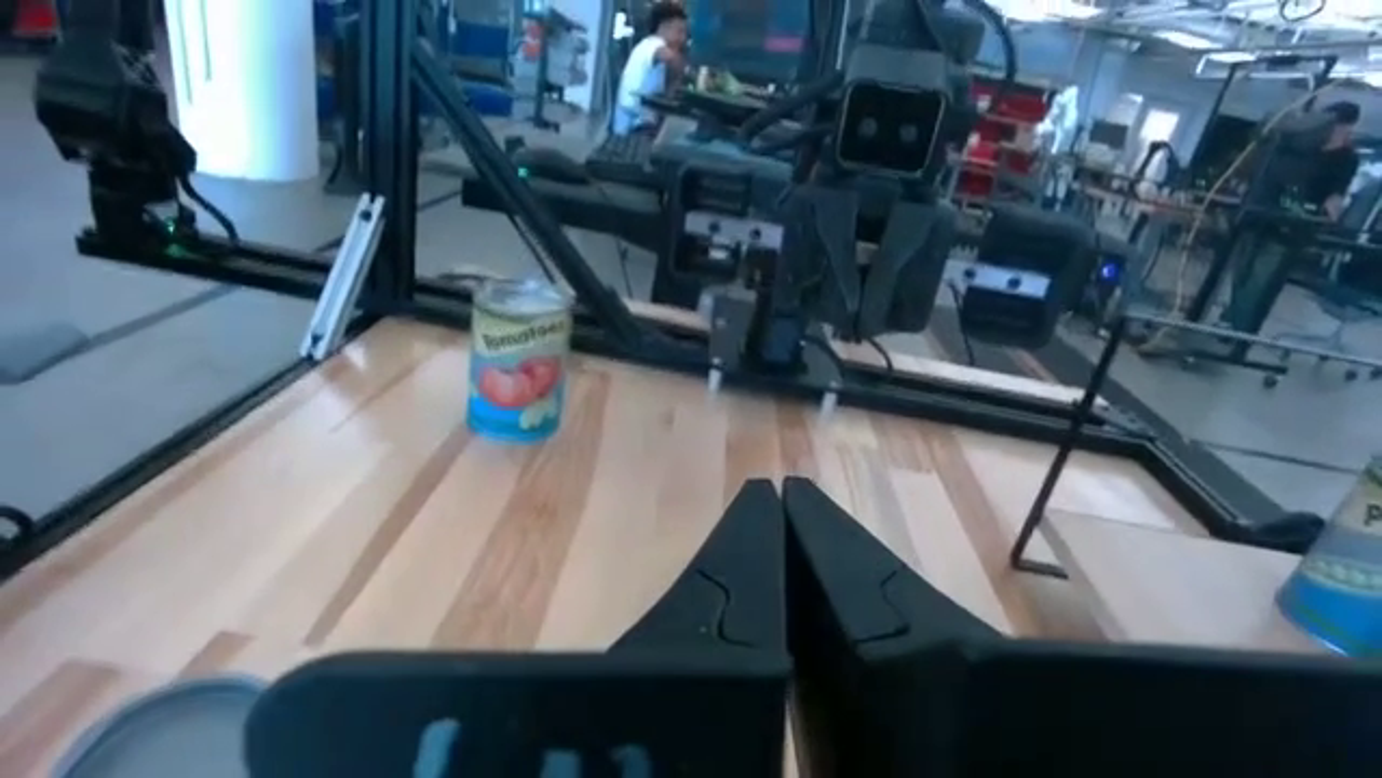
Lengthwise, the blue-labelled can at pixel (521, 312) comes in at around 109 mm.
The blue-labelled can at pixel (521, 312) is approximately 63 mm in width.
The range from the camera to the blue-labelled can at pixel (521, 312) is 459 mm.
